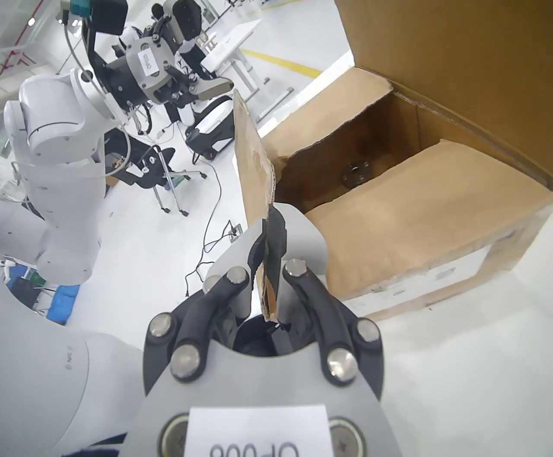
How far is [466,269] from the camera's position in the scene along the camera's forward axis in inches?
6.49

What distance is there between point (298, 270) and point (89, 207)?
0.408m

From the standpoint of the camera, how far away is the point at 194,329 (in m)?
0.064

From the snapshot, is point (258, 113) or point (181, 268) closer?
point (181, 268)

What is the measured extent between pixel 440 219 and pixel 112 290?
9.729 ft

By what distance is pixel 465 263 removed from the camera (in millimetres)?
152

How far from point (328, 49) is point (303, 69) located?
0.302m

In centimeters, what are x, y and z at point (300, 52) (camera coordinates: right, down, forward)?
(34.8, -192.9, 233.5)

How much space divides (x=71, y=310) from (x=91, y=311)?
29.47 inches

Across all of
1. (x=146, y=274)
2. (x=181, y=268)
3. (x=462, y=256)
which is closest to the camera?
(x=462, y=256)

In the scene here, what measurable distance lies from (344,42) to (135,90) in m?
2.379

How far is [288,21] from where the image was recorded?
316.8 centimetres

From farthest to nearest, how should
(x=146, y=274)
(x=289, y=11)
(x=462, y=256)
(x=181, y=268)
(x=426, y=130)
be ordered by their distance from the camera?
(x=289, y=11), (x=146, y=274), (x=181, y=268), (x=426, y=130), (x=462, y=256)

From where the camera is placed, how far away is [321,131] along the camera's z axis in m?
0.268

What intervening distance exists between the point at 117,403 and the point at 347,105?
59.4cm

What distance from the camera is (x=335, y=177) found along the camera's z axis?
1.391ft

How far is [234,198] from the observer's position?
177.5 cm

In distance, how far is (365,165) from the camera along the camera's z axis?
15.03 inches

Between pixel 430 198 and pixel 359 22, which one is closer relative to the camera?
pixel 430 198

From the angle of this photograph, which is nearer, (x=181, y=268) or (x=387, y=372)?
(x=387, y=372)

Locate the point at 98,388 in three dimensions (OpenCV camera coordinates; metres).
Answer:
(-0.281, 0.277, 0.307)

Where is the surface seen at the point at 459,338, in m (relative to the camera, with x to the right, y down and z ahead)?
(0.212, 0.135, 0.215)

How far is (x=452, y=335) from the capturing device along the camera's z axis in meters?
0.220
